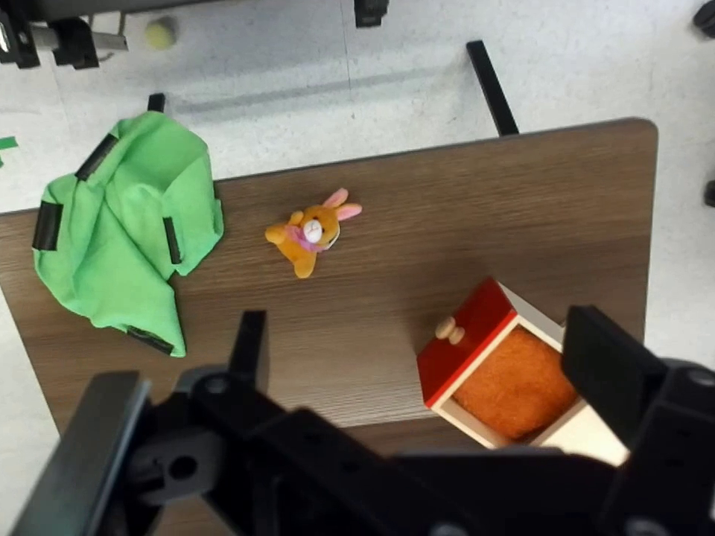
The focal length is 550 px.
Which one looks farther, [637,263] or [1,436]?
[1,436]

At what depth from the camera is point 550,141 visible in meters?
0.490

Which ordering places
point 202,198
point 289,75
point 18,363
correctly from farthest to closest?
point 18,363
point 289,75
point 202,198

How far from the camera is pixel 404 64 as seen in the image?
3.661 ft

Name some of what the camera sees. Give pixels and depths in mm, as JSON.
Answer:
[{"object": "wooden knob", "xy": [445, 329], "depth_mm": 509}]

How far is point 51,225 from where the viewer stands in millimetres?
505

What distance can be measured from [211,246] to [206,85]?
728 mm

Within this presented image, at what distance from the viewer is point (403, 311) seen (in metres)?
0.555

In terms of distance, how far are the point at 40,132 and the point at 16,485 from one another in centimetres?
108.7

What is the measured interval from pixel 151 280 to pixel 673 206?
1181 millimetres

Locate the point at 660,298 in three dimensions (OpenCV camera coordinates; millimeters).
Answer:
(724, 74, 1356)

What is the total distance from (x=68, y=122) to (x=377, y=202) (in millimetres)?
945

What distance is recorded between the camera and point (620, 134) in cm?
48.9

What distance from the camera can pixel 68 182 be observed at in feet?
1.636

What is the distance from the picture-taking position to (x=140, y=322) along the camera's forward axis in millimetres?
527

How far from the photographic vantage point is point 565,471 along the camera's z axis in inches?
3.60

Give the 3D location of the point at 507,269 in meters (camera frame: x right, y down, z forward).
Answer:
(0.145, 0.001, 0.539)

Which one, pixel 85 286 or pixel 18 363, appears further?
pixel 18 363
